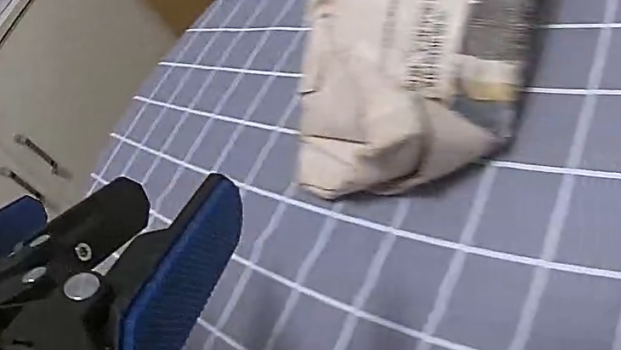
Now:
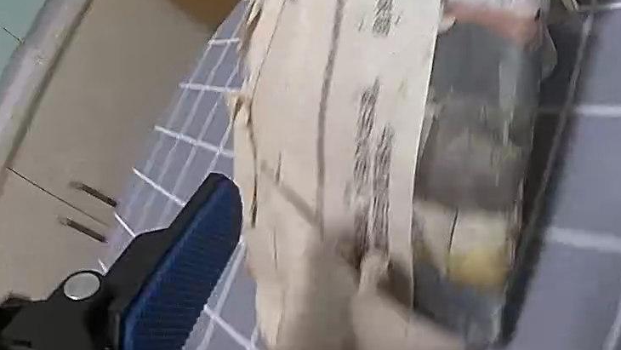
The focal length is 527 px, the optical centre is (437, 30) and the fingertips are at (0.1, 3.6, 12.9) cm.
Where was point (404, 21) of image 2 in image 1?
out of view
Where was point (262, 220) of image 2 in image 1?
[328, 86]
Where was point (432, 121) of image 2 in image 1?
[470, 10]
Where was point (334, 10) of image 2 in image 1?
out of view
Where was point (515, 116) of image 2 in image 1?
[524, 9]
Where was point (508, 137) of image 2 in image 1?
[515, 23]
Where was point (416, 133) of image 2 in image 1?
[461, 15]
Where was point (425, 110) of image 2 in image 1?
[466, 4]
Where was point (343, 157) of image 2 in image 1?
[407, 30]
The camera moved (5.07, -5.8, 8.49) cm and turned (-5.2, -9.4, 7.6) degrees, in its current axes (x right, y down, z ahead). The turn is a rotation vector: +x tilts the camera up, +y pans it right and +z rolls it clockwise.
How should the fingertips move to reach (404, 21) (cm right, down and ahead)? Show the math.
Match in image 1: out of view, so can't triangulate
Depth by eye ≈ 14.9 cm
Right of the camera = (x − centre x) × depth / focal length = (404 − 437) × 14.9 / 527 = -0.9 cm
Down from the camera = (y − centre y) × depth / focal length = (21 − 30) × 14.9 / 527 = -0.3 cm
Offset = (right, down, depth) − fingertips = (-0.9, -0.3, 14.9) − (0.1, 3.6, 12.9) = (-1.0, -3.9, 2.0) cm
Between the fingers? no
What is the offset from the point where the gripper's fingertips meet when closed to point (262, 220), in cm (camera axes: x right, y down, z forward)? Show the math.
Match in image 1: (328, 86)
Lens distortion: too large to triangulate
Depth by eye ≈ 14.9 cm
Right of the camera ≈ -5.4 cm
Down from the camera ≈ 5.9 cm
Offset = (right, down, depth) − fingertips = (-5.4, 5.9, 14.9) − (0.1, 3.6, 12.9) = (-5.5, 2.3, 2.0) cm
Between the fingers? no
